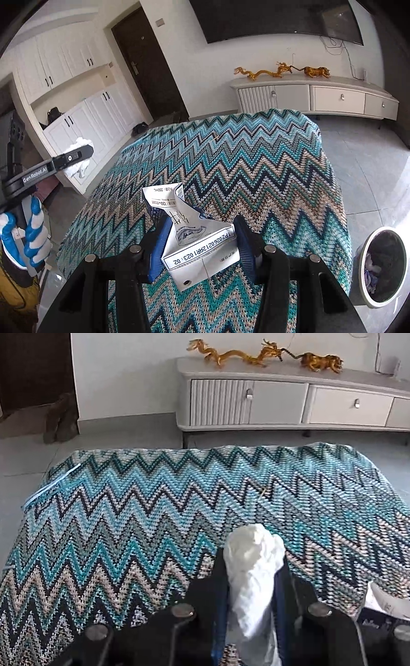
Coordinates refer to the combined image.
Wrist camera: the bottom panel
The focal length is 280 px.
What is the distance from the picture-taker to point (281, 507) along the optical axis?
389 mm

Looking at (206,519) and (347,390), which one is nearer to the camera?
(206,519)

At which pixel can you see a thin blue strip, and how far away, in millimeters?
[45,490], 386 millimeters

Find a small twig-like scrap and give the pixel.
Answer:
(265,491)

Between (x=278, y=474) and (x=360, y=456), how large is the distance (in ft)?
0.662

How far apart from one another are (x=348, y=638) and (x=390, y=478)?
154.7 centimetres

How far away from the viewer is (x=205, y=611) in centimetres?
8.3

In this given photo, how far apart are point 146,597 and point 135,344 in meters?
1.368

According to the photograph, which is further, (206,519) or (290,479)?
(290,479)

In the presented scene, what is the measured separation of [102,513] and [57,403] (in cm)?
167.8

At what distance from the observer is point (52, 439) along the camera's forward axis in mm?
1487

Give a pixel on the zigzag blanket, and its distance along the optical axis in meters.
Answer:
(145,532), 0.349 meters

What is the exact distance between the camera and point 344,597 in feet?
0.880

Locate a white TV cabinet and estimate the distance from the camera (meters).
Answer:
(310, 403), 1.316 meters

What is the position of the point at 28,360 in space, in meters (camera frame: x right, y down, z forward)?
(-1.435, -1.027, 1.692)

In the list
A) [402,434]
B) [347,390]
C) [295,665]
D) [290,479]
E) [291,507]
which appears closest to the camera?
[295,665]

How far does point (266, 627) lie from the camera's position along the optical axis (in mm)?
93

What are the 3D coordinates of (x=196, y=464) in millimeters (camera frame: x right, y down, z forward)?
(-14, -57, 461)

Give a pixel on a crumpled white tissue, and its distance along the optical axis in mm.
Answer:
[253,586], 94 mm

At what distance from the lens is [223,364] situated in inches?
49.00

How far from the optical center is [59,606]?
259 millimetres

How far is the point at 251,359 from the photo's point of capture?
4.278ft
